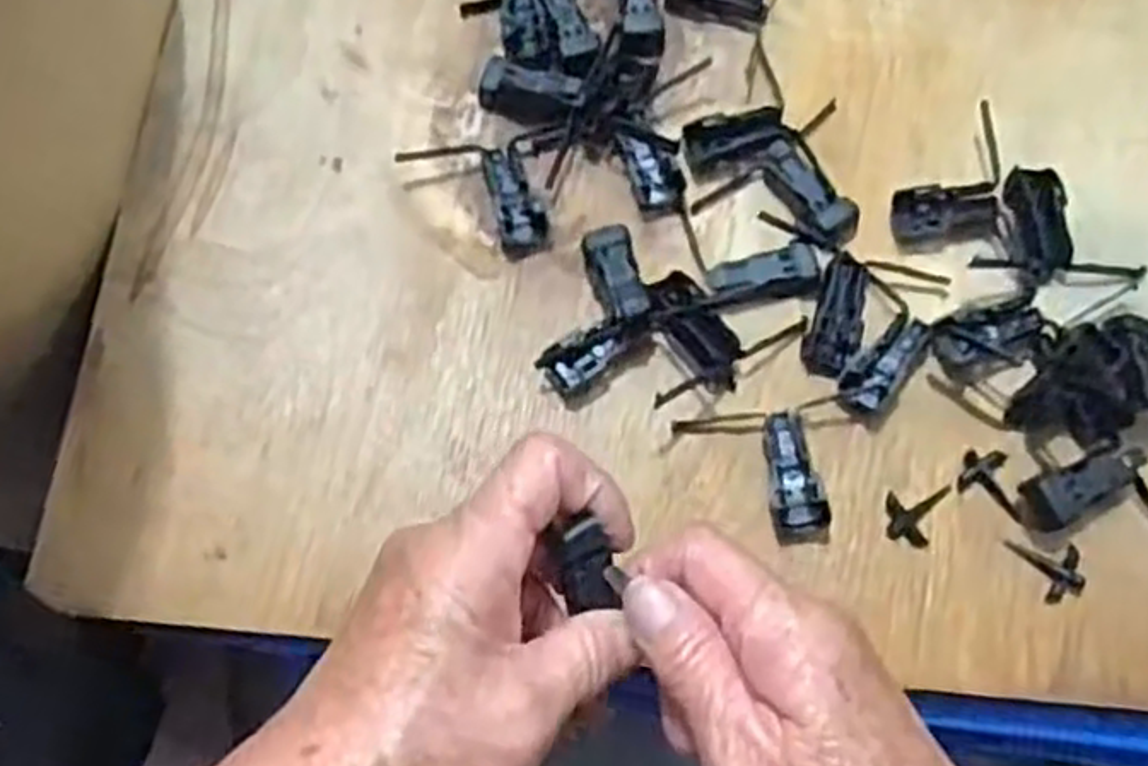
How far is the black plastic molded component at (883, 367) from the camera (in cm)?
45.3
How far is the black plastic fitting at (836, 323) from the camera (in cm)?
46.0
